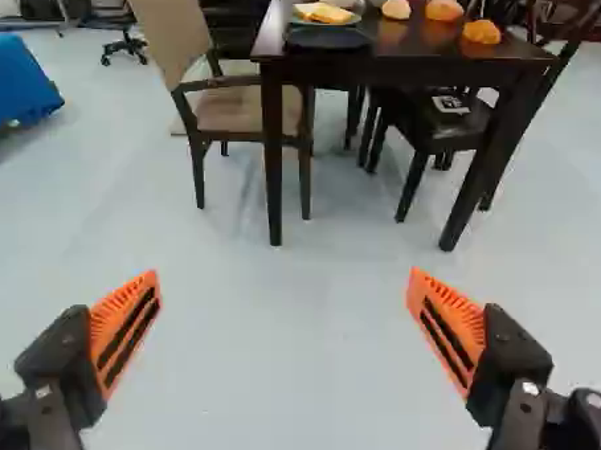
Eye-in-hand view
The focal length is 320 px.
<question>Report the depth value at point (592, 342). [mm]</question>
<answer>Maybe 996mm.</answer>
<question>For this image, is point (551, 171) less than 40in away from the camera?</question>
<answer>No</answer>
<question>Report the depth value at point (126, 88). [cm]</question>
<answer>Around 235.5cm.</answer>
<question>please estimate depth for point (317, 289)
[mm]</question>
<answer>Somewhere near 1074mm.</answer>
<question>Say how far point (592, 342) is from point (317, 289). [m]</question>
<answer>Looks like 0.846m.</answer>
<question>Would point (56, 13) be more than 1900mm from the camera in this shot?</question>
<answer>Yes</answer>
